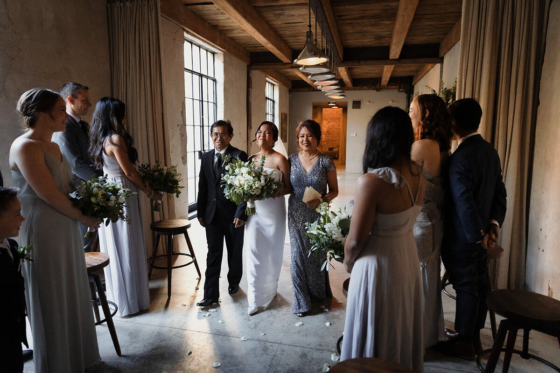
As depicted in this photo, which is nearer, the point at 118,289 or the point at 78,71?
the point at 118,289

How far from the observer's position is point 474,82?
3.84 metres

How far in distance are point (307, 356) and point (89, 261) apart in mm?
1803

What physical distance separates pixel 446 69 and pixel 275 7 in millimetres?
4220

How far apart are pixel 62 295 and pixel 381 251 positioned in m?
1.96

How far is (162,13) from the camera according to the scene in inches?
214

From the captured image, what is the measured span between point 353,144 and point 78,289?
1423 centimetres

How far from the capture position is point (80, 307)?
239 centimetres

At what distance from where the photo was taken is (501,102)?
3701 mm

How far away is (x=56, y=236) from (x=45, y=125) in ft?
2.27

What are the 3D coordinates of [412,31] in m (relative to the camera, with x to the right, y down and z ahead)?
(2.81, -3.28, 7.52)

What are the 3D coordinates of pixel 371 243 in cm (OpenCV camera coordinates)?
(48, 30, 188)

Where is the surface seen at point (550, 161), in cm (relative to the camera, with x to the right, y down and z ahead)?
(250, -23, 327)

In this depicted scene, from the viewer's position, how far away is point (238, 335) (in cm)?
305

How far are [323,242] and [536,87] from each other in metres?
3.02

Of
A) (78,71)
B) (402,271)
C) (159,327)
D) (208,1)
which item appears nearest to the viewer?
(402,271)

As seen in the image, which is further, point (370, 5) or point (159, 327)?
point (370, 5)

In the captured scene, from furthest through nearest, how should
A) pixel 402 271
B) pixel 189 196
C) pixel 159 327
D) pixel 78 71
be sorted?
pixel 189 196 → pixel 78 71 → pixel 159 327 → pixel 402 271

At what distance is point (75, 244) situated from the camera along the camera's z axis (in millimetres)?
2326

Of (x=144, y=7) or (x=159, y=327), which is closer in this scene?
(x=159, y=327)

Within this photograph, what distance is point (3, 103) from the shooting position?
339 centimetres

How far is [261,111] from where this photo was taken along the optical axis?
11398mm

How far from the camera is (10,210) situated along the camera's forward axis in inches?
69.5
